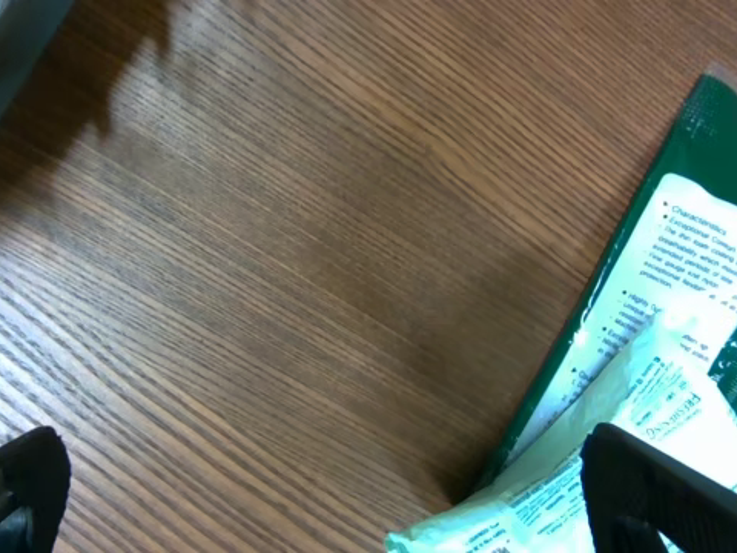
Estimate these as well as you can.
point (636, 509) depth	8 centimetres
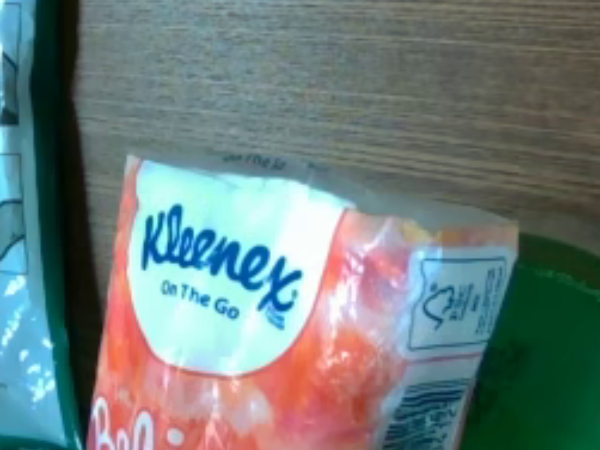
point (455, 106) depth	20 centimetres
